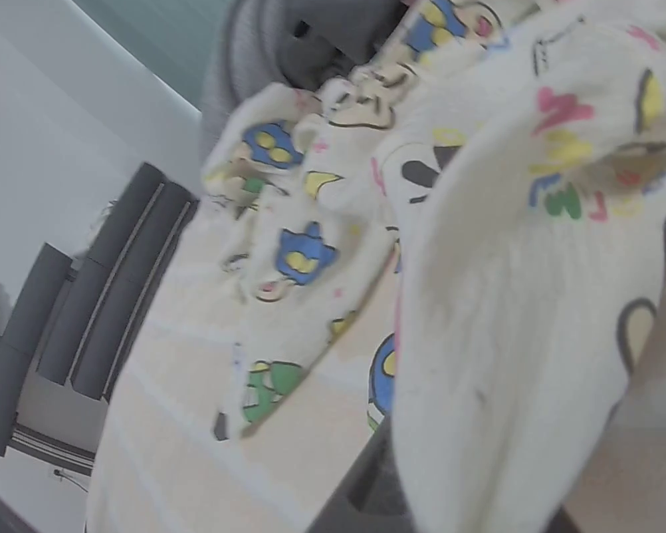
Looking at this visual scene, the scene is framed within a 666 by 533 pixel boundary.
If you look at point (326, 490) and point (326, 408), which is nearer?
point (326, 490)

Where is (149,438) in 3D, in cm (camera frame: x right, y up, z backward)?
(-19.0, -17.4, -33.3)

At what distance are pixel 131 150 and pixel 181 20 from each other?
0.730 m

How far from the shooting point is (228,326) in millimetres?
295

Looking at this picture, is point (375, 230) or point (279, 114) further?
point (279, 114)

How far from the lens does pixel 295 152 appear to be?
22.3 cm

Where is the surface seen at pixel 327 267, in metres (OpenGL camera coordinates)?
(-0.003, -0.001, -0.192)

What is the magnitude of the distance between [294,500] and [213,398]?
123 mm

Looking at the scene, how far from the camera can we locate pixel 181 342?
37.4cm

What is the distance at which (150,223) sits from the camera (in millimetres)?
1863

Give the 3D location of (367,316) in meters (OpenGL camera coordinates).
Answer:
(0.017, -0.026, -0.179)

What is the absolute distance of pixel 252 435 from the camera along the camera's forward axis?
0.206 m

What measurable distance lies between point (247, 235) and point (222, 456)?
14.9 cm

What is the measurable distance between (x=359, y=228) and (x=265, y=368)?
0.310 ft

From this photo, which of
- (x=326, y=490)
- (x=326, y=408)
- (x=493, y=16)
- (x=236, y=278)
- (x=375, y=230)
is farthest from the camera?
(x=236, y=278)

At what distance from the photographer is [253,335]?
0.205m

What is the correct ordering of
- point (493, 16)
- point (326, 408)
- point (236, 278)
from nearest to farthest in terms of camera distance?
point (493, 16), point (326, 408), point (236, 278)

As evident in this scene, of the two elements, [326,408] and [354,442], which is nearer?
[354,442]

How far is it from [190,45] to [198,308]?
5.807 ft

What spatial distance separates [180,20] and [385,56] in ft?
6.127

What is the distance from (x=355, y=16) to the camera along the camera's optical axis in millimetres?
147

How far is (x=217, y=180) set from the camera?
24.3 centimetres

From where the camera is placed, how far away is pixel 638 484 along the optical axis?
65 millimetres
